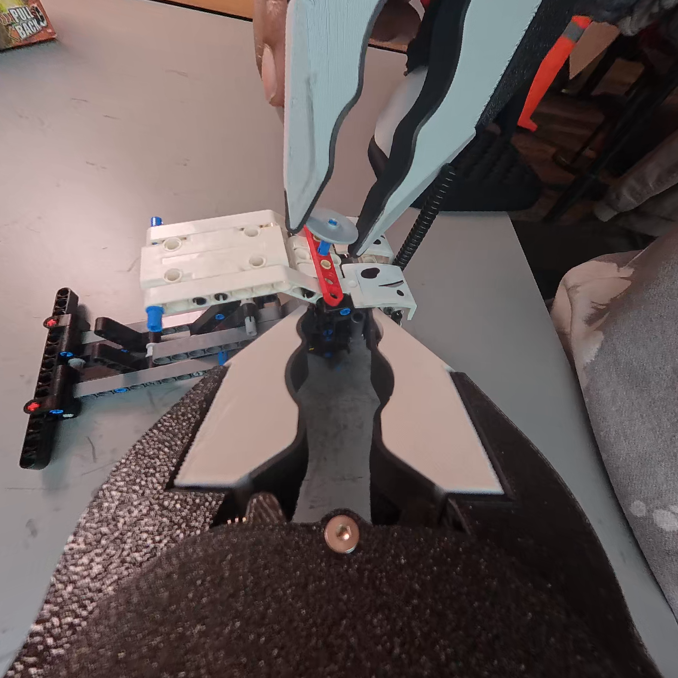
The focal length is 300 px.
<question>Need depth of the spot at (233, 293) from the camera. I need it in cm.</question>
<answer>11.9</answer>
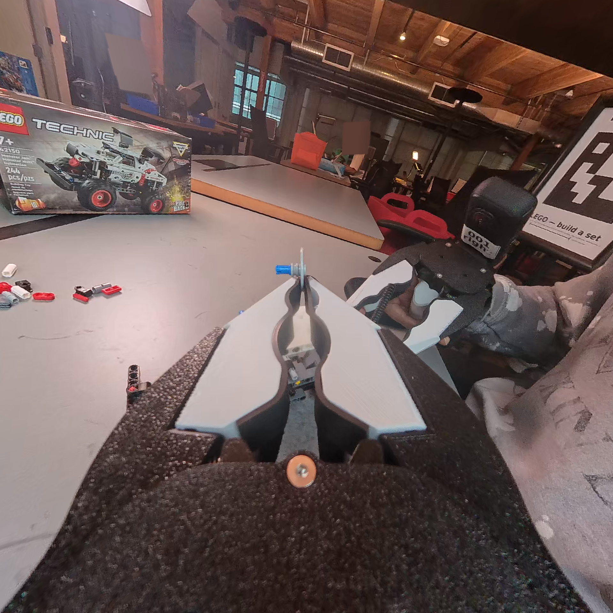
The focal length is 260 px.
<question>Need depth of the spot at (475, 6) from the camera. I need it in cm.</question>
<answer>268.5</answer>
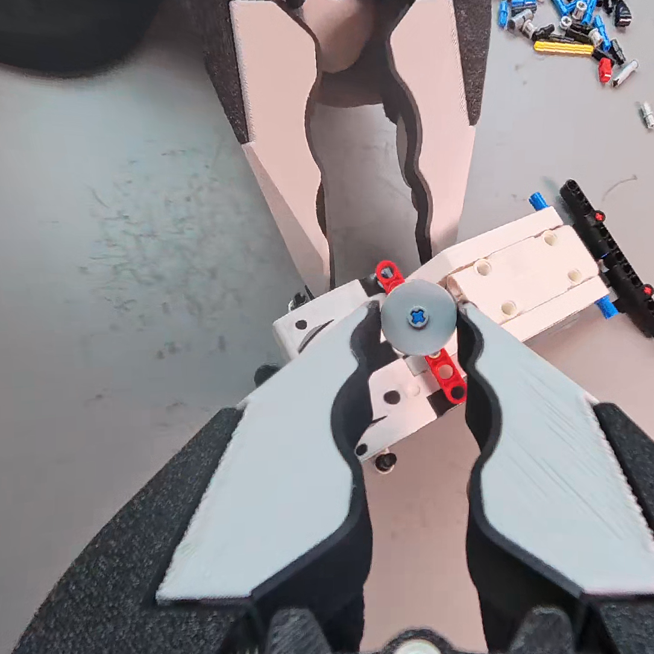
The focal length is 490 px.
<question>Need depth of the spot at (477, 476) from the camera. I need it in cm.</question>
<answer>7.6</answer>
